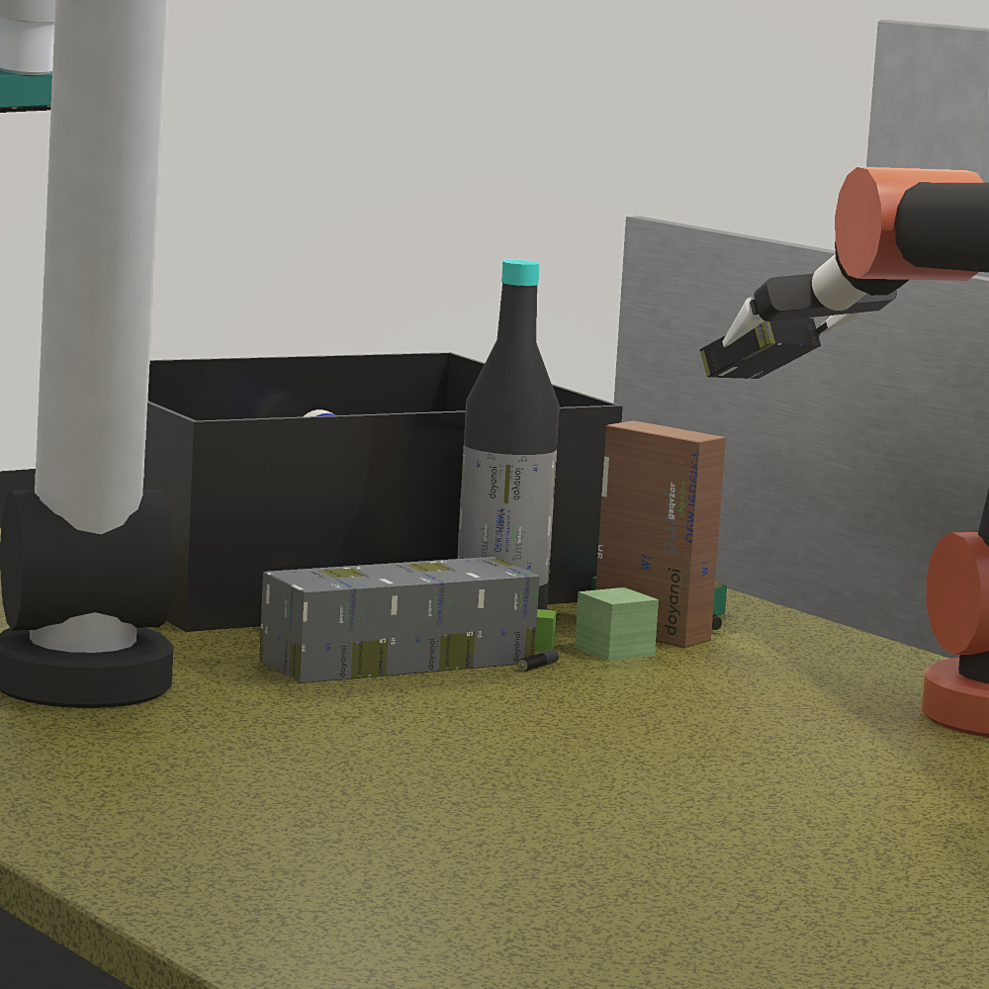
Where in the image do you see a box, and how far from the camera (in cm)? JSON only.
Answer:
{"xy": [663, 523], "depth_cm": 242.3}

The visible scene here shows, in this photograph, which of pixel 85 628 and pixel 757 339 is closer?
pixel 85 628

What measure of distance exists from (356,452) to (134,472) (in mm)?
315

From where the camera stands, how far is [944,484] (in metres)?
2.785

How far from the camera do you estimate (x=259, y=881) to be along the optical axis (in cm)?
178.5

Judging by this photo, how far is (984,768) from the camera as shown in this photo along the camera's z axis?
212.2 cm

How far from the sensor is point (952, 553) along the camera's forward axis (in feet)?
7.297

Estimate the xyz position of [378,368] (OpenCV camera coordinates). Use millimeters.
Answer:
(-107, -117, 2763)

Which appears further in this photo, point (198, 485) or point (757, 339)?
point (757, 339)

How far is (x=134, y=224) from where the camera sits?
209.2cm

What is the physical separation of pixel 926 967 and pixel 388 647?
2.223 feet

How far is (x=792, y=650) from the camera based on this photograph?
2440mm

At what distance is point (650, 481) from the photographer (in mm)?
2426

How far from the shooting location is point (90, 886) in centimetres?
175.9

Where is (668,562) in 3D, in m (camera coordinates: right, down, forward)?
(0.141, 0.055, 2.425)

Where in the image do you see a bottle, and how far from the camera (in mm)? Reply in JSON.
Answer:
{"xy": [511, 440], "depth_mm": 2399}

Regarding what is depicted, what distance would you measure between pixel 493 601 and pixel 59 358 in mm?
409

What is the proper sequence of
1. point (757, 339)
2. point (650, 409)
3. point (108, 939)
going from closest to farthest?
point (108, 939)
point (757, 339)
point (650, 409)

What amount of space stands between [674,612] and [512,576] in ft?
0.556
